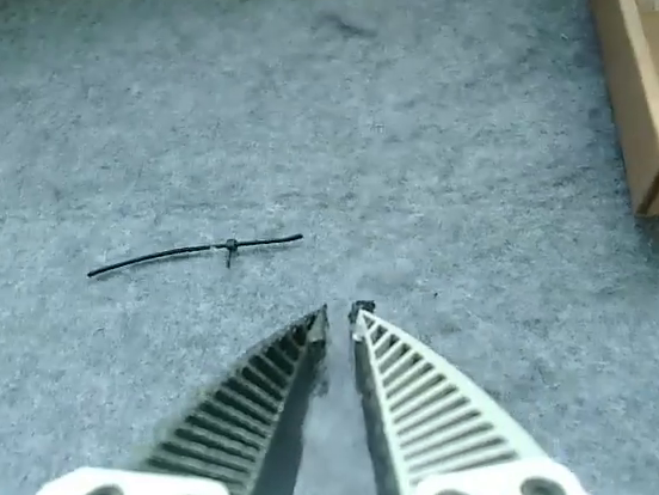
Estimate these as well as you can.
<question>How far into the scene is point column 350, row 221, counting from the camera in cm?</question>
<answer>Roughly 24.6 cm</answer>
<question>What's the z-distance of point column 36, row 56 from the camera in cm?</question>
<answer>Roughly 34.4 cm</answer>
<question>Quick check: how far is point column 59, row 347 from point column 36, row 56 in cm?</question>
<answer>Roughly 19.6 cm</answer>
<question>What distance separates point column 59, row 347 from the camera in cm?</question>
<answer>Roughly 25.8 cm</answer>
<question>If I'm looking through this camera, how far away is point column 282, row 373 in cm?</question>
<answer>Roughly 11.0 cm</answer>
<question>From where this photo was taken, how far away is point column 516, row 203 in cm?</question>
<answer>Roughly 23.0 cm</answer>
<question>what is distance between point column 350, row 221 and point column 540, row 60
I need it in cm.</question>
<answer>Roughly 11.9 cm</answer>
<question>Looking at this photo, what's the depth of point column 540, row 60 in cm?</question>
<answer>Roughly 25.4 cm</answer>
